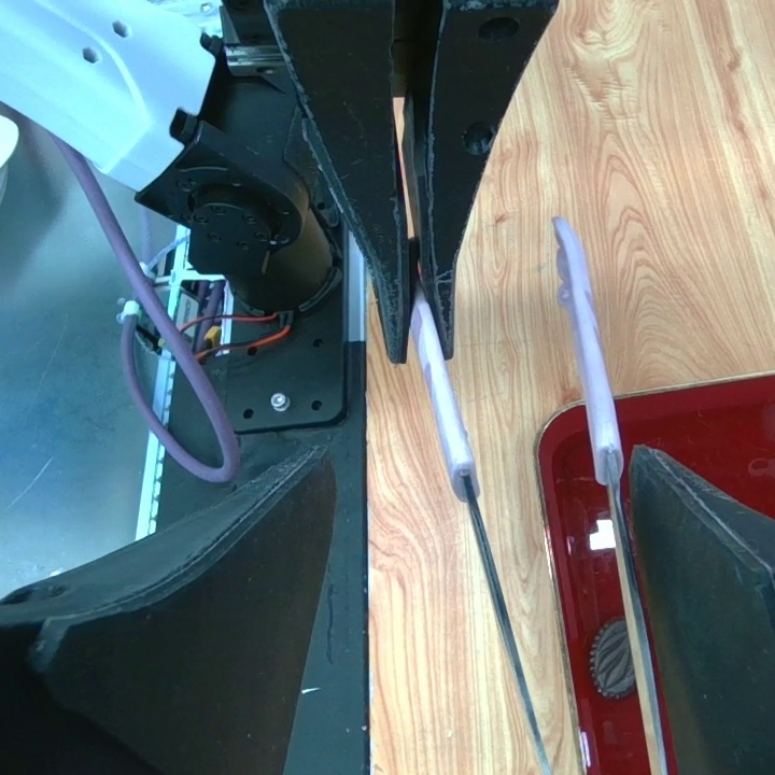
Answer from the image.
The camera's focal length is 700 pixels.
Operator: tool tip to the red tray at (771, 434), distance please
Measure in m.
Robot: 0.260m
